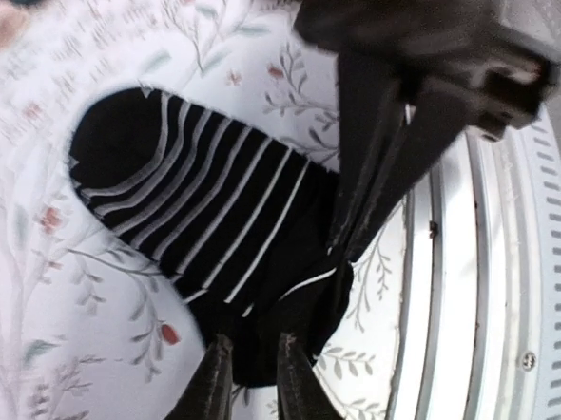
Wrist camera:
Query: Please say if the sock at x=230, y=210 is on the left or right of the tool.
Result: Left.
Query: How far must the jaws travel forward to reach the level of the sock? Use centimeters. Round it. Spell it out.
Result: Seven centimetres.
